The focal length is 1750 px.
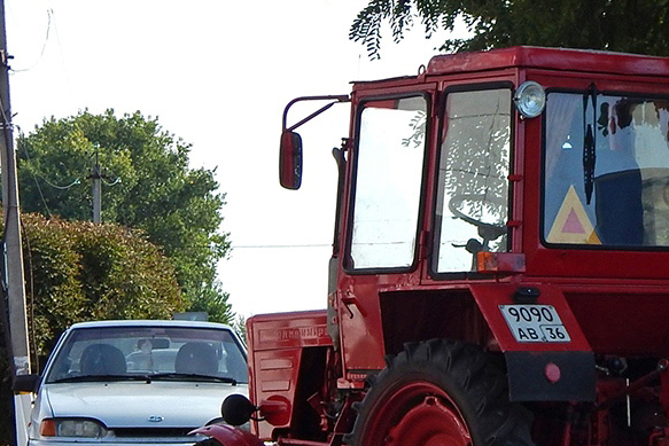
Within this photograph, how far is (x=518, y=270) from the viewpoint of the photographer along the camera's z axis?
836cm

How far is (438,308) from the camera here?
909 cm

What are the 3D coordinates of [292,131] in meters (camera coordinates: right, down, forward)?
(-0.23, -0.50, 9.54)

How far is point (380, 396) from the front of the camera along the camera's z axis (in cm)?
880

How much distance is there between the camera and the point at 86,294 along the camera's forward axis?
4043cm

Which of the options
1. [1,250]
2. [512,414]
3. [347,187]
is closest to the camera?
[512,414]

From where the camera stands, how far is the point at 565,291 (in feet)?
28.1

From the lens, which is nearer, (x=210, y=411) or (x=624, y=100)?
(x=624, y=100)

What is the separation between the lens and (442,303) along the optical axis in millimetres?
9062

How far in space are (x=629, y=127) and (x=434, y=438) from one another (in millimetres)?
1893

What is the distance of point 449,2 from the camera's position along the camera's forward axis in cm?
1197

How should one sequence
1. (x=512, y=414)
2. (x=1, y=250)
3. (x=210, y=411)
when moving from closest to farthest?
1. (x=512, y=414)
2. (x=210, y=411)
3. (x=1, y=250)

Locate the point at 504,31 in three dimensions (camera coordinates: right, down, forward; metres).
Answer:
(1.14, -1.28, 11.68)

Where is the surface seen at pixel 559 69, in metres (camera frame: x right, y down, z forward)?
(1.14, -0.78, 8.80)

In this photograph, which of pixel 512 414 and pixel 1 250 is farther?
pixel 1 250

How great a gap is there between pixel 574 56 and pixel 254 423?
3477 mm

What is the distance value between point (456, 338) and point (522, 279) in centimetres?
71

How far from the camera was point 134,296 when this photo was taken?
40.6 m

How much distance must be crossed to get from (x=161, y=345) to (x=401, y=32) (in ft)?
15.5

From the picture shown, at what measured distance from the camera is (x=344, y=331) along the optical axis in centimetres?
954

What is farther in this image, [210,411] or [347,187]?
[210,411]

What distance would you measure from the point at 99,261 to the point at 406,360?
107ft

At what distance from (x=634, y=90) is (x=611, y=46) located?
7.39 ft
